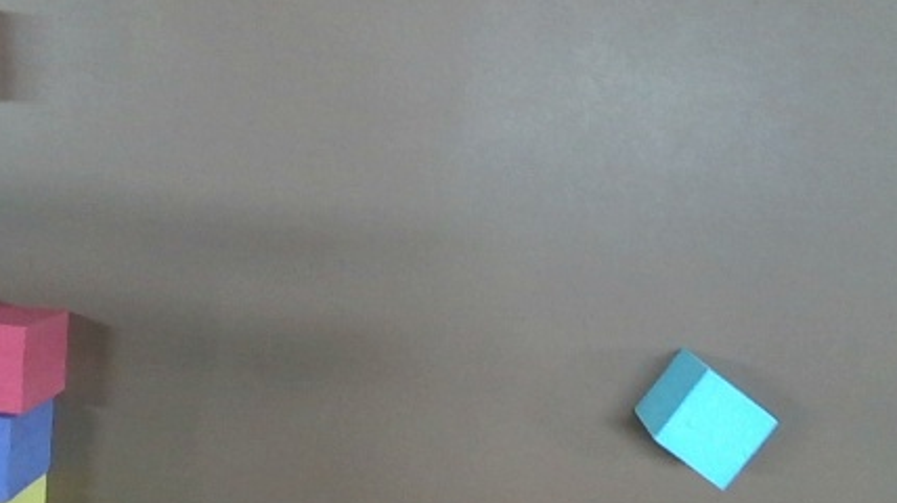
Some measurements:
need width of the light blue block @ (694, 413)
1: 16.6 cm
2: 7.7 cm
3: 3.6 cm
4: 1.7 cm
2: 7.7 cm
